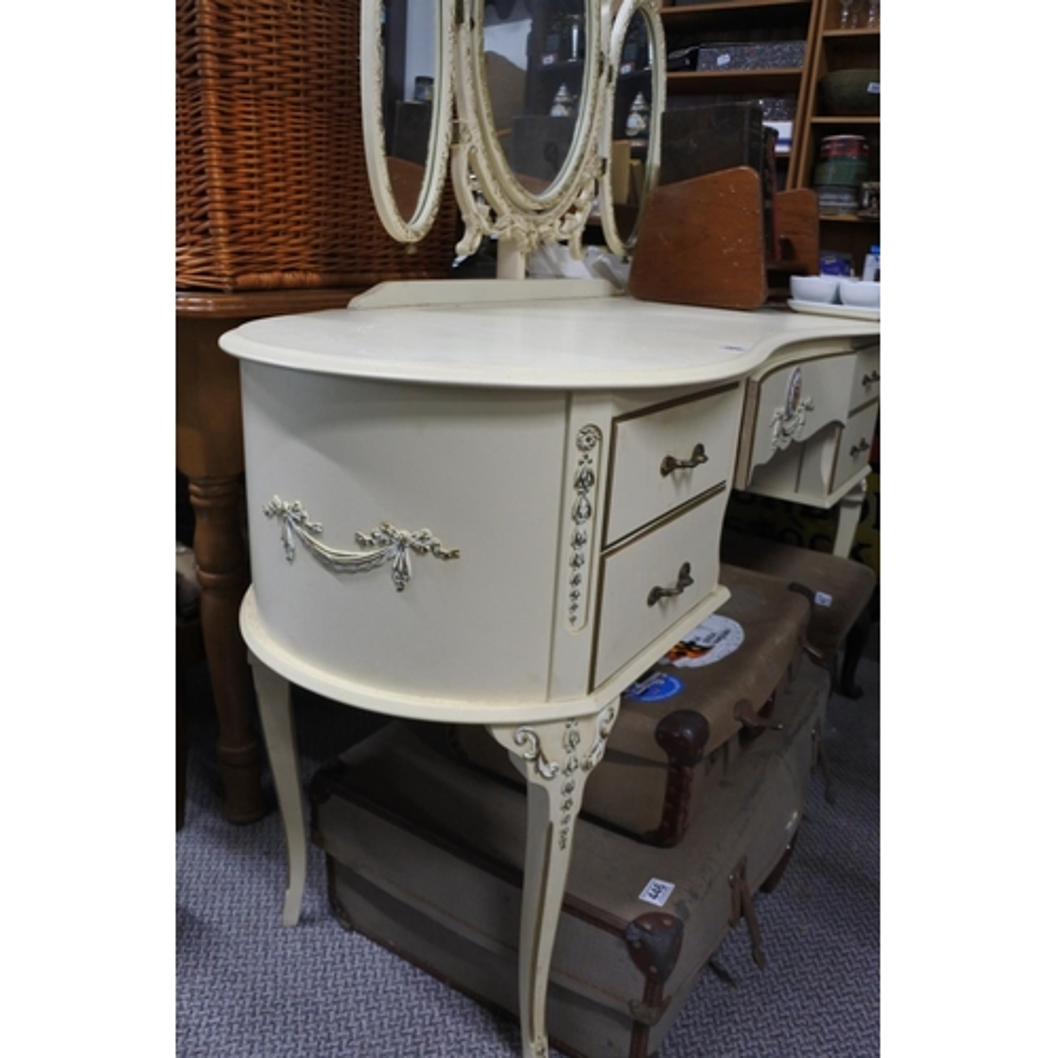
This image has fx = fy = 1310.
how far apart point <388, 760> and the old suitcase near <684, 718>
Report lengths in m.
0.44
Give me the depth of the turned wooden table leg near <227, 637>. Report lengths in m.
1.95
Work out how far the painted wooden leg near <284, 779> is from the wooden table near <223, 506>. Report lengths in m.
0.40
